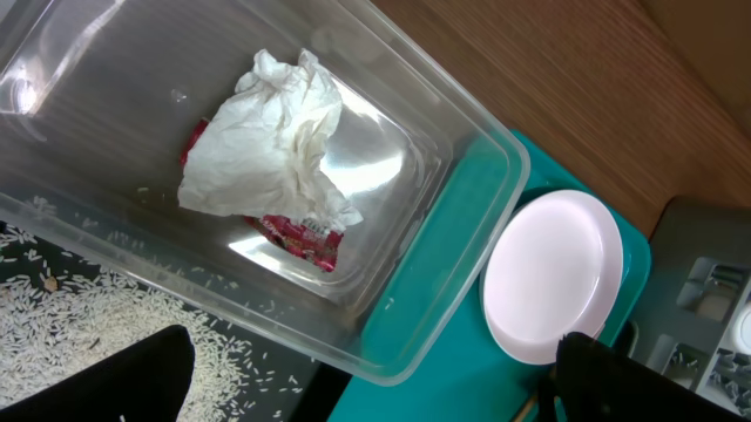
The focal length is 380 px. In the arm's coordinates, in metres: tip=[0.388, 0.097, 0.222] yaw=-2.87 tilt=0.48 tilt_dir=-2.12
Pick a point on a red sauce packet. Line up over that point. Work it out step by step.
Red sauce packet: at (306, 240)
Spot straight below the gripper: (282, 225)
Offset right in the picture ~ 0.017 m
Offset up in the picture ~ -0.012 m
Picture right, in the arm's axes = (cos(yaw), sin(yaw)) = (cos(-2.87), sin(-2.87)) = (-0.963, -0.268)
Picture up, in the arm's axes = (-sin(yaw), cos(yaw)) = (0.268, -0.963)
Move = offset right * picture right + offset up * picture up = 0.017 * (-0.963, -0.268) + (-0.012) * (0.268, -0.963) = (-0.020, 0.007) m
New position = tip + move = (0.388, 0.097) + (-0.020, 0.007) = (0.368, 0.104) m
Length of the move = sqrt((-0.020)**2 + 0.007**2) = 0.021 m
Lined up before moving (within 0.02 m)? 0.021 >= 0.02, so no
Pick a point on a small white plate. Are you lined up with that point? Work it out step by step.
Small white plate: at (552, 276)
Spot straight below the gripper: (282, 225)
Offset right in the picture ~ 0.292 m
Offset up in the picture ~ -0.078 m
Picture right, in the arm's axes = (cos(yaw), sin(yaw)) = (cos(-2.87), sin(-2.87)) = (-0.963, -0.268)
Picture up, in the arm's axes = (-sin(yaw), cos(yaw)) = (0.268, -0.963)
Move = offset right * picture right + offset up * picture up = 0.292 * (-0.963, -0.268) + (-0.078) * (0.268, -0.963) = (-0.302, -0.003) m
New position = tip + move = (0.388, 0.097) + (-0.302, -0.003) = (0.086, 0.094) m
Length of the move = sqrt((-0.302)**2 + (-0.003)**2) = 0.302 m
Lined up (within 0.02 m)? 0.302 >= 0.02, so no
